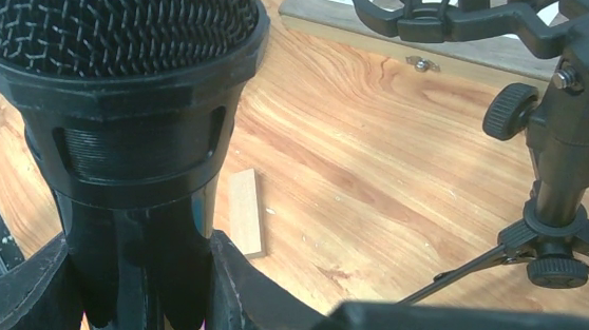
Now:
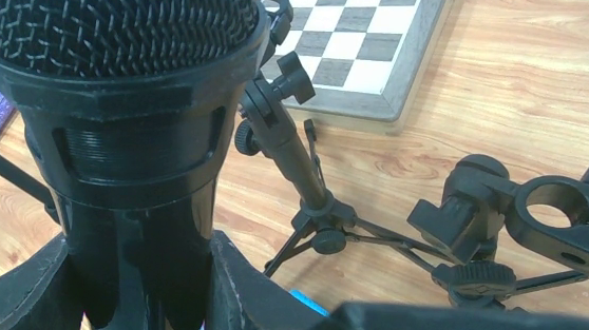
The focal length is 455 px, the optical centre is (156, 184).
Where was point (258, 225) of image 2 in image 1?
[420, 217]
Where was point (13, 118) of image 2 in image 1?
hidden
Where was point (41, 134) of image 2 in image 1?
on the gripper
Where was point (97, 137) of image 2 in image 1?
on the gripper
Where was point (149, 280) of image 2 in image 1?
on the gripper
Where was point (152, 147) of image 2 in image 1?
on the gripper
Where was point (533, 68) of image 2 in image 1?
out of view
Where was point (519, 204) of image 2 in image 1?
out of view
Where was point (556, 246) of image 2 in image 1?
out of view
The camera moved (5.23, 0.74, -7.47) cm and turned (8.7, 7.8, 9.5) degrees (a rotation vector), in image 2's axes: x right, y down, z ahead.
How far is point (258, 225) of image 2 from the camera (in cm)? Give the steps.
Same point in image 1: (420, 217)
Lens distortion: small
Corrected for the turn = (420, 217) rotated by (-8.7, -7.8, -9.5) degrees = (353, 246)
Shift in x = 353 - 258 = 95 px
Pixels from centre = 353 - 156 = 197 px
Depth = (focal length × move right - pixels from centre × move ahead) / shift = (455 × 5.23 - 197 × (-7.47)) / 95 = (2379.65 - (-1471.59)) / 95 = 3851.24 / 95 = 40.5 cm
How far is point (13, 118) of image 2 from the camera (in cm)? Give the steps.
Same point in image 1: hidden, so can't triangulate
Depth ≈ 69.3 cm
